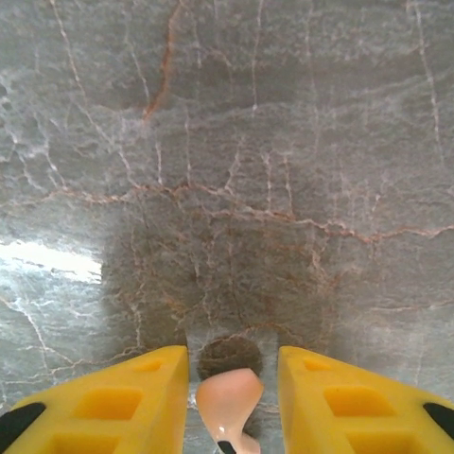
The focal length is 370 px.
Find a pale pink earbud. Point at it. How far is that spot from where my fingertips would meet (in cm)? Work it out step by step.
Where the fingertips would meet: pixel (234, 363), depth ≈ 9.3 cm
Pale pink earbud: pixel (227, 397), depth ≈ 8.8 cm
Ahead = object depth − fingertip depth = 8.8 − 9.3 = -0.5 cm
Right of the fingertips ≈ -0.2 cm
Down from the fingertips ≈ 0.6 cm
Distance = √(ahead² + right² + down²) = √((-0.5)² + (-0.2)² + 0.6²) = 0.8 cm
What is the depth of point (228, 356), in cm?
9.3
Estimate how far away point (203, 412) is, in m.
0.091
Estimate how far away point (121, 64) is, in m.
0.067
